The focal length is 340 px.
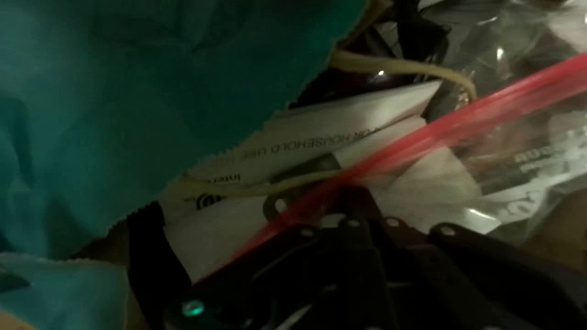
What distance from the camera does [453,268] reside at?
9.4cm

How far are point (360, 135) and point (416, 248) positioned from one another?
0.071 meters

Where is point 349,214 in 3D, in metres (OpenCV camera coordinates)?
(0.022, 0.020, 0.140)

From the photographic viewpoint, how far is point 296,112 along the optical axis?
0.152 metres

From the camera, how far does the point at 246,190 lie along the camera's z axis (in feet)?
0.538

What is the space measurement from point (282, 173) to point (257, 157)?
0.050 ft

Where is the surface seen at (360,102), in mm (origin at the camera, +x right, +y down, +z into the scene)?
(29, -30, 154)

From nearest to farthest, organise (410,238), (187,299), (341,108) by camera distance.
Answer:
(187,299) → (410,238) → (341,108)

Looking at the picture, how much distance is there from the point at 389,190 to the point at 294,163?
4.8cm

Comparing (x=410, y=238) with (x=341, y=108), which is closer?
(x=410, y=238)

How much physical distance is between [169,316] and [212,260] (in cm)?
8.6

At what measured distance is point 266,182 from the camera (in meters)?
0.166

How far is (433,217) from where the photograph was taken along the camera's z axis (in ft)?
0.528

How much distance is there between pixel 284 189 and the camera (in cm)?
16.2

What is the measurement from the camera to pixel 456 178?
0.540 feet

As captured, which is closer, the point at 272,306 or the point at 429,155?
the point at 272,306

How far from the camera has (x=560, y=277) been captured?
0.315ft

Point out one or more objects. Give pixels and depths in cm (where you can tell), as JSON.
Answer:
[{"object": "clear bag", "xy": [500, 151]}, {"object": "white printed sheet", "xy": [316, 134], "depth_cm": 15.8}]
